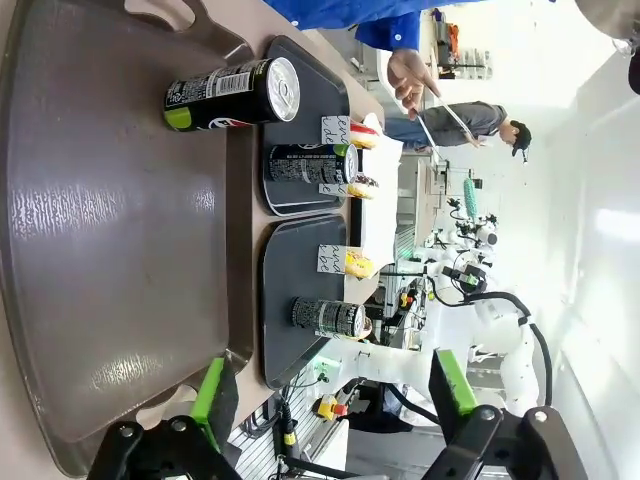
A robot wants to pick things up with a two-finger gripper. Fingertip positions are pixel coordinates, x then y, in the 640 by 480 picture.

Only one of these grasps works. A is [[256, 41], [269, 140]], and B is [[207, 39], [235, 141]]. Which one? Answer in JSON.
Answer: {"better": "A", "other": "slips"}

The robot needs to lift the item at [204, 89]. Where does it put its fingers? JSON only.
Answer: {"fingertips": [[246, 50], [257, 136]]}

